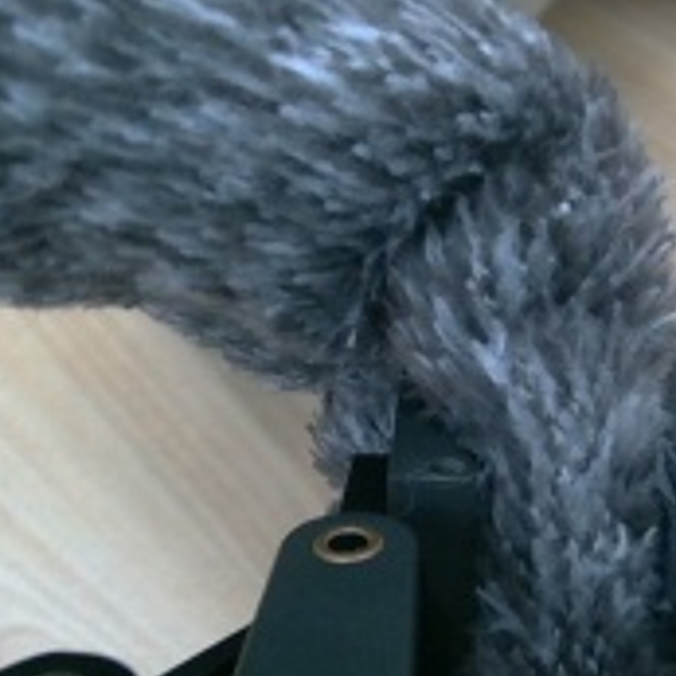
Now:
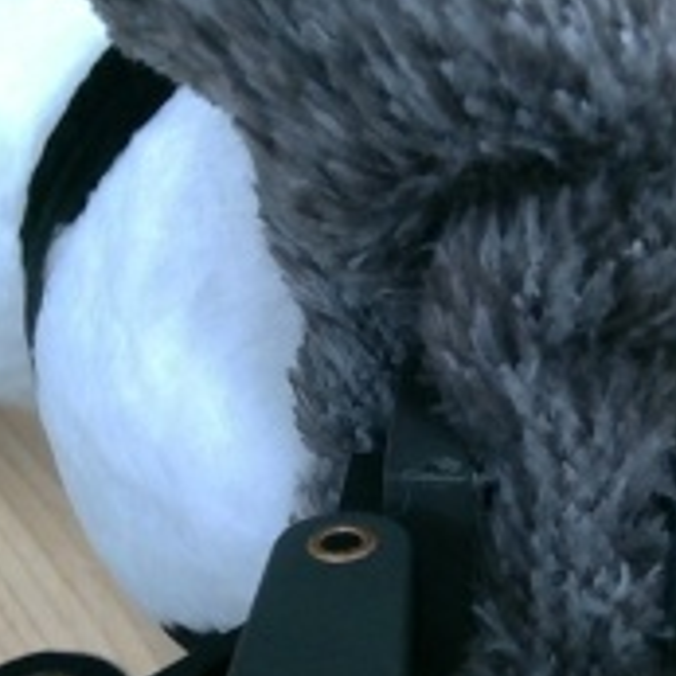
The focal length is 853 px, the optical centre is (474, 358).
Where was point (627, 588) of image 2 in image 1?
moved
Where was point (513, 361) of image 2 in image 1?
moved
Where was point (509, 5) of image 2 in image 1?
moved
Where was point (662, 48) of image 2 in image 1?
moved
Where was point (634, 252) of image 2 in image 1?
moved
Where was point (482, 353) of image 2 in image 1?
moved
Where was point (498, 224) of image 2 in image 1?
moved
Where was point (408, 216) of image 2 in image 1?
moved
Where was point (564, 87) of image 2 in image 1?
moved
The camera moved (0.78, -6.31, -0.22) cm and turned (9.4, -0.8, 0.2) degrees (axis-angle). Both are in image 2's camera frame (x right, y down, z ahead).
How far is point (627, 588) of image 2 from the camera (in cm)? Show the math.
In image 1: it moved, so can't triangulate
Depth by eye ≈ 7.7 cm
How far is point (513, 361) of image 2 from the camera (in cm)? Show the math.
In image 1: it moved, so can't triangulate
Depth by eye ≈ 7.9 cm
